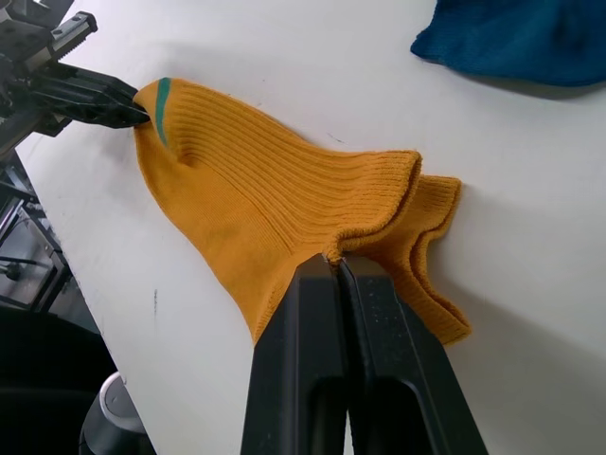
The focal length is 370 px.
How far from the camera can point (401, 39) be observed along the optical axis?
169 millimetres

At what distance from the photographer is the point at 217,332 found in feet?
0.564

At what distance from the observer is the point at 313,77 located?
19.3 centimetres

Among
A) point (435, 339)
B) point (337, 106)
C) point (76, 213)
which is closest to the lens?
point (435, 339)

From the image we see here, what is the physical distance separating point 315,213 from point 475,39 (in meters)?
0.093

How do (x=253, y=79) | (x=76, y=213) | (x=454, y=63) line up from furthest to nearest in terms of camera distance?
(x=76, y=213), (x=253, y=79), (x=454, y=63)

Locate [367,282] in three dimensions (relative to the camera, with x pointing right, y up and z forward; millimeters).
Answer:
(14, -10, 75)

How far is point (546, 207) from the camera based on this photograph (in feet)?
0.376

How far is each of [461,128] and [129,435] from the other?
13.65 inches

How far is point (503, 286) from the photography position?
0.113 metres

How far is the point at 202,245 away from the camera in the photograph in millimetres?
192

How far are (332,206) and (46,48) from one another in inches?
8.72

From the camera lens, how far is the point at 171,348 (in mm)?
186

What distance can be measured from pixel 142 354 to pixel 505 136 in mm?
197

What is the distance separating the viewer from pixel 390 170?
0.371 ft

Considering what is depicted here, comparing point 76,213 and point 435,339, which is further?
point 76,213

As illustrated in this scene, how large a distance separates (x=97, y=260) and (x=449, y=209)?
235 mm

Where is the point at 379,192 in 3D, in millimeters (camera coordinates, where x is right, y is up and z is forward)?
(24, 12, 115)

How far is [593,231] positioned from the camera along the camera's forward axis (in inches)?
4.19

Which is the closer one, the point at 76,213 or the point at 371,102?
the point at 371,102

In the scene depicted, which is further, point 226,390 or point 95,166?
point 95,166

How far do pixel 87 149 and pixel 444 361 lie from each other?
0.360 m

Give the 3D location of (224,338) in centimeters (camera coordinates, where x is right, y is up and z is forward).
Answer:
(-3.4, -4.9, 16.8)
